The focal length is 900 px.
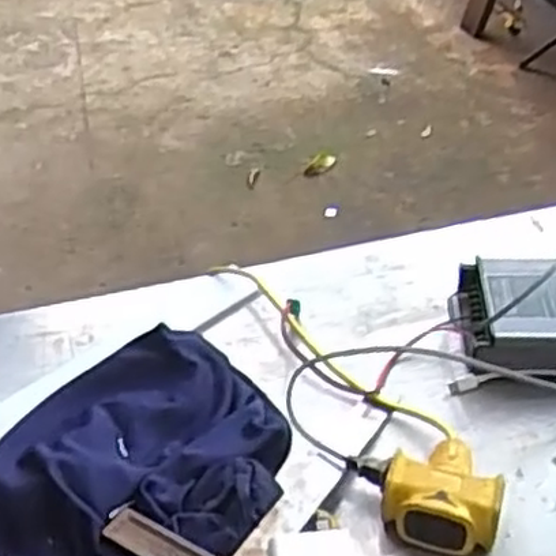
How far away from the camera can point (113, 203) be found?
2398 mm

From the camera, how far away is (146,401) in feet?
2.501

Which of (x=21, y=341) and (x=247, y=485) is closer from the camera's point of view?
(x=247, y=485)

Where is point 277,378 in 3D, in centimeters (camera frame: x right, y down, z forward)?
(-0.1, 9.1, 82.5)

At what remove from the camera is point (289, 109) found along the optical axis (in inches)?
107.01

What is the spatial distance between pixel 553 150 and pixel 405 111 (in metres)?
0.444

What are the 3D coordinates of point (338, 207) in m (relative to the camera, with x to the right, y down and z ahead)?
(0.159, -0.184, 2.345)

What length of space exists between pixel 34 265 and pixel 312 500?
5.759 feet

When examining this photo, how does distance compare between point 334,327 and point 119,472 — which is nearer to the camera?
point 119,472

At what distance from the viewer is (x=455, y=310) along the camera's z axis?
855 millimetres

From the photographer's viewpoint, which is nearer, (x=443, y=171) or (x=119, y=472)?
(x=119, y=472)

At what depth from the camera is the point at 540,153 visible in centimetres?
243.7

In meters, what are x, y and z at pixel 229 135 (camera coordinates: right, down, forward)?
(-0.144, -0.425, 2.650)

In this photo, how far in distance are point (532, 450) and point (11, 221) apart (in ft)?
6.420

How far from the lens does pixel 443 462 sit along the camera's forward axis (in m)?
0.683

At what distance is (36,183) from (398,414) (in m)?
1.961

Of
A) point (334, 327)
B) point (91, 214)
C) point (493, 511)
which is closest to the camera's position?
point (493, 511)

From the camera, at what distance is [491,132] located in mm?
2534

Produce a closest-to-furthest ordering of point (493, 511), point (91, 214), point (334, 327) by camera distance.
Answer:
point (493, 511), point (334, 327), point (91, 214)

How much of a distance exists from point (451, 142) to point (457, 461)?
191.0cm

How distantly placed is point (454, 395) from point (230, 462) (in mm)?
214

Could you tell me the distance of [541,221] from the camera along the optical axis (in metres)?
0.951

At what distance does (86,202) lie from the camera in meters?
2.393
